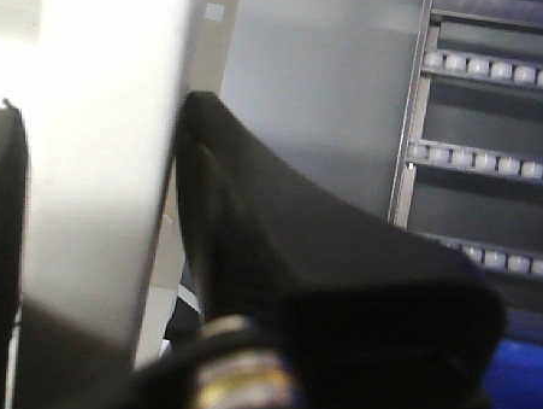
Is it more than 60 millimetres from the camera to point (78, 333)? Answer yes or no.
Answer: Yes
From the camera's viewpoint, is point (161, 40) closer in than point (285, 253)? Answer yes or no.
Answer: No
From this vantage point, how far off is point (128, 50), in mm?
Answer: Close to 90 millimetres.
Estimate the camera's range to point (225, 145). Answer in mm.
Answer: Roughly 99 millimetres.
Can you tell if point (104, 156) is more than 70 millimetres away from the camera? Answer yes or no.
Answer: Yes
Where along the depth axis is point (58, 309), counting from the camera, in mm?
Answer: Maybe 97 millimetres.
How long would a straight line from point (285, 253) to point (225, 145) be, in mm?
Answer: Around 38 millimetres.
